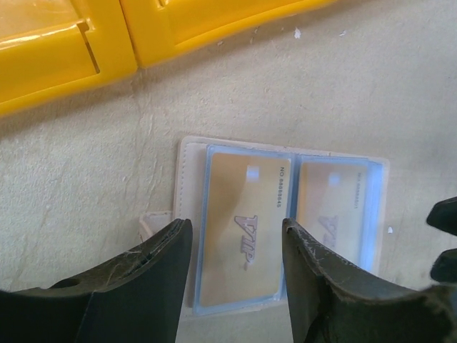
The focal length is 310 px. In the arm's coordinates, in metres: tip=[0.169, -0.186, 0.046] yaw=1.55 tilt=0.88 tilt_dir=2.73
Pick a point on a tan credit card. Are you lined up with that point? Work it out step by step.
Tan credit card: pixel (250, 186)
Where the gripper would land, going straight down: (217, 217)
Offset right in the picture ≈ 0.020 m
Offset up in the picture ≈ 0.016 m
Picture right, in the arm's axes = (cos(yaw), sin(yaw)) = (cos(1.55), sin(1.55)) = (0.021, 1.000)
Picture up, in the arm's axes = (-sin(yaw), cos(yaw)) = (-1.000, 0.021)
Move = offset right × picture right + offset up × picture up = 0.020 × (0.021, 1.000) + 0.016 × (-1.000, 0.021) = (-0.016, 0.020) m
Goal = tip + move = (0.169, -0.186) + (-0.016, 0.020) = (0.153, -0.166) m
Distance to move = √((-0.016)² + 0.020²) = 0.026 m
Lined up (within 0.02 m)? 0.026 ≥ 0.02, so no
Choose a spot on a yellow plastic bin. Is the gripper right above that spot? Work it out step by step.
Yellow plastic bin: pixel (36, 50)
Where the gripper would land, going straight down: (217, 217)
Offset right in the picture ≈ -0.077 m
Offset up in the picture ≈ 0.068 m
Picture right, in the arm's axes = (cos(yaw), sin(yaw)) = (cos(1.55), sin(1.55)) = (0.021, 1.000)
Picture up, in the arm's axes = (-sin(yaw), cos(yaw)) = (-1.000, 0.021)
Move = offset right × picture right + offset up × picture up = -0.077 × (0.021, 1.000) + 0.068 × (-1.000, 0.021) = (-0.070, -0.076) m
Goal = tip + move = (0.169, -0.186) + (-0.070, -0.076) = (0.099, -0.262) m
Distance to move = √((-0.070)² + (-0.076)²) = 0.103 m
Lined up (within 0.02 m)? 0.103 ≥ 0.02, so no
